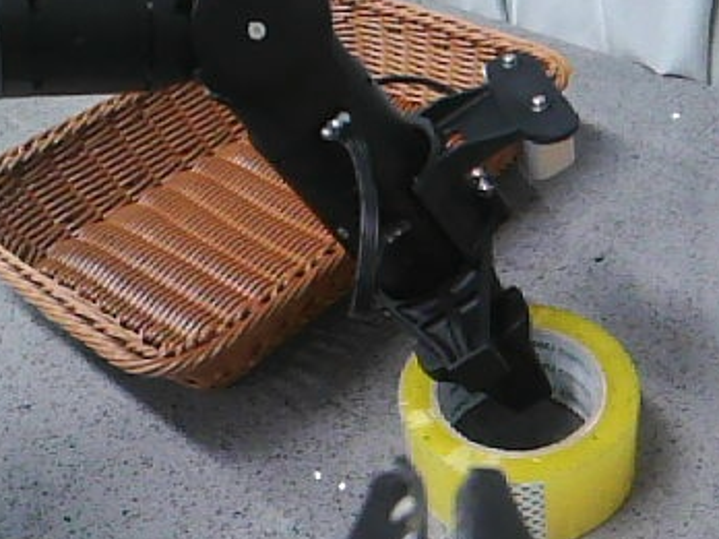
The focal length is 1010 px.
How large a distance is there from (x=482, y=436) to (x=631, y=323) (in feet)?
0.375

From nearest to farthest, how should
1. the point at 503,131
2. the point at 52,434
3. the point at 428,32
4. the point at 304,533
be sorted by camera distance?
the point at 503,131, the point at 304,533, the point at 52,434, the point at 428,32

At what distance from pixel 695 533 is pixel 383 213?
199 mm

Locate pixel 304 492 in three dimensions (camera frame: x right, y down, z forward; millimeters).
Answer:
(-26, 107, 490)

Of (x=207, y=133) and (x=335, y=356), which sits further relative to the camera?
(x=207, y=133)

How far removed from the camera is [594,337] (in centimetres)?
47.4

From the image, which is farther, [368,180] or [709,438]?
[709,438]

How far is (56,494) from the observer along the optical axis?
1.685ft

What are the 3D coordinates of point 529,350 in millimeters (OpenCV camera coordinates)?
(80, 38, 469)

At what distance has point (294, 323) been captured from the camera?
0.549 m

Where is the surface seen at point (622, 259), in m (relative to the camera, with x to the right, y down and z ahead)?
(0.154, -0.006, 0.583)

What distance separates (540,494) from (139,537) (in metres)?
0.193

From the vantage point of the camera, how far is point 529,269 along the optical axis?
58.8 cm

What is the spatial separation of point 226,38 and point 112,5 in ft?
0.126

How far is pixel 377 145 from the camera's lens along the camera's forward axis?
1.311 feet

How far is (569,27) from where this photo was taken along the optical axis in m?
0.759

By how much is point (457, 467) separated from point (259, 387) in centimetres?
15.5

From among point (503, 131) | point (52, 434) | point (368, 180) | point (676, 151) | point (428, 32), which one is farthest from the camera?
point (428, 32)

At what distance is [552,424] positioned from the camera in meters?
0.496

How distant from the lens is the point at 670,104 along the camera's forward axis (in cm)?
69.0

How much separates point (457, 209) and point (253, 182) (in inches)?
10.62

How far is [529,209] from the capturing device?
24.72 inches
